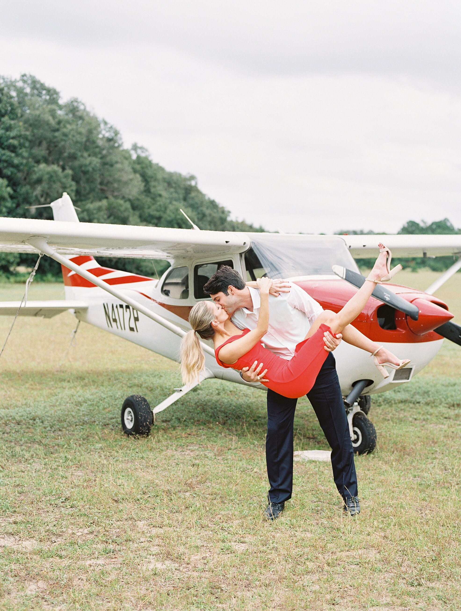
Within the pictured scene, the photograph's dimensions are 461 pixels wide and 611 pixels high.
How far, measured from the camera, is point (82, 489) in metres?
4.36

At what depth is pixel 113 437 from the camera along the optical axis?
5988mm

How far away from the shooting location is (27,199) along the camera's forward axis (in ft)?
132

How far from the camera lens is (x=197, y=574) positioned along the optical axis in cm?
302

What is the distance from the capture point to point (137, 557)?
10.6 feet

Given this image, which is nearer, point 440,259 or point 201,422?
point 201,422

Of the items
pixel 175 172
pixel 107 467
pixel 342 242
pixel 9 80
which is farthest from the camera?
pixel 175 172

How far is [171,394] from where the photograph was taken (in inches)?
311

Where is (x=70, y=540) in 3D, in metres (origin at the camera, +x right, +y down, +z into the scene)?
(-1.02, 1.50, 3.49)

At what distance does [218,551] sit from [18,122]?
143 feet

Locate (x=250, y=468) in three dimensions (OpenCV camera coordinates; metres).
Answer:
(0.18, 1.47, 4.93)

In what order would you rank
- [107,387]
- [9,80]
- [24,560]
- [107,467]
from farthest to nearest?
1. [9,80]
2. [107,387]
3. [107,467]
4. [24,560]

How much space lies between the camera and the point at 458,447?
5.82 m

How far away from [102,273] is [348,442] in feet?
19.4

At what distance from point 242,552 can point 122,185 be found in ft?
151

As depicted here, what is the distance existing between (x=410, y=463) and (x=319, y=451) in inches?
33.5

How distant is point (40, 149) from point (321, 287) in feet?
138

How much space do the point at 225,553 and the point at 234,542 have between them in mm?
167

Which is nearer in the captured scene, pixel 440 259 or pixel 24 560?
pixel 24 560

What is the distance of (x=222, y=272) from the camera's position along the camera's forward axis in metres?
3.55

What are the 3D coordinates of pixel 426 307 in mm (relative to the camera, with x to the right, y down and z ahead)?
(1655, 20, 4621)

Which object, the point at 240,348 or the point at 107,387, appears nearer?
the point at 240,348

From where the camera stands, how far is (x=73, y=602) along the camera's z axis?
2.73 meters
